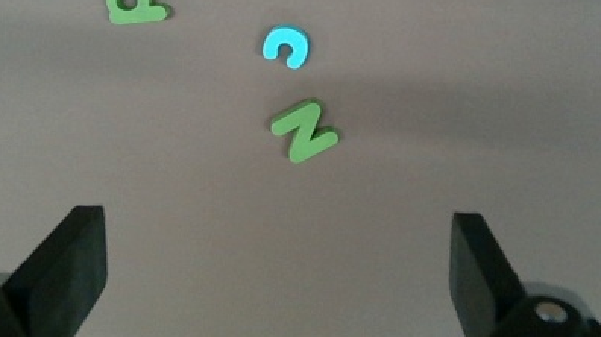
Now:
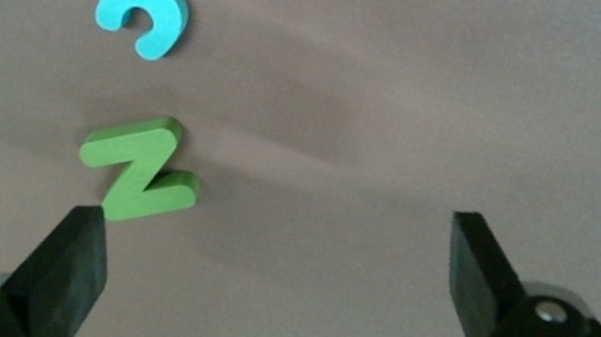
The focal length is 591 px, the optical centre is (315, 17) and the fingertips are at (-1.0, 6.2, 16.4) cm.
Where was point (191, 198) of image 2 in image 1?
[336, 138]
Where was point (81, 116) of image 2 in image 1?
[266, 109]
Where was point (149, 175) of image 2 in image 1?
[310, 131]
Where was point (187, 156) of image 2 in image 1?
[327, 117]
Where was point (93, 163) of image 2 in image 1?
[279, 133]
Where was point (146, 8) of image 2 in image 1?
[288, 42]
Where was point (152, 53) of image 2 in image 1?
[296, 65]
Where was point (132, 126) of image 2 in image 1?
[295, 107]
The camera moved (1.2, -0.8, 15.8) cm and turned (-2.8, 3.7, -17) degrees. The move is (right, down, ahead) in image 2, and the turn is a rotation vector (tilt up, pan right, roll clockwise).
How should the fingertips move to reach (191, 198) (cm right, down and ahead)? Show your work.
In image 1: (336, 138)
Lens distortion: small
With the camera's turn undone = (336, 138) rotated by (2.8, -3.7, 17) degrees = (267, 104)
Disparity in y = 104 - 198 = -94 px
Pixels from centre = 104 - 17 = 87 px
Depth = (focal length · move down - pixels from centre · move ahead) / disparity = (591 · (-0.8) - 87 · 15.8) / (-94) = (-472.8 - 1374.6) / (-94) = -1847.4 / (-94) = 19.7 cm
Right of the camera = (x - centre x) · depth / focal length = (191 - 315) · 19.7 / 591 = -4.1 cm
Down from the camera = (y - centre y) · depth / focal length = (198 - 17) · 19.7 / 591 = 6.0 cm
From the fingertips = (right, down, depth) - fingertips = (-4.1, 6.0, 19.7) - (-1.0, 6.2, 16.4) = (-3.1, -0.2, 3.3) cm
Between the fingers? no
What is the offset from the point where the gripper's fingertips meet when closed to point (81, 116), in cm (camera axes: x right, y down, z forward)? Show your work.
In image 1: (266, 109)
Lens distortion: small
With the camera's turn undone = (266, 109) rotated by (2.8, -3.7, 17) degrees = (208, 57)
Disparity in x = 208 - 81 = 127 px
Pixels from centre = 208 - 315 = -107 px
Depth = (focal length · move right - pixels from centre · move ahead) / disparity = (591 · 1.2 - (-107) · 15.8) / 127 = (709.2 - (-1690.6)) / 127 = 2399.8 / 127 = 18.9 cm
Right of the camera = (x - centre x) · depth / focal length = (81 - 315) · 18.9 / 591 = -7.5 cm
Down from the camera = (y - centre y) · depth / focal length = (116 - 17) · 18.9 / 591 = 3.2 cm
From the fingertips = (right, down, depth) - fingertips = (-7.5, 3.2, 18.9) - (-1.0, 6.2, 16.4) = (-6.5, -3.0, 2.5) cm
Between the fingers? no
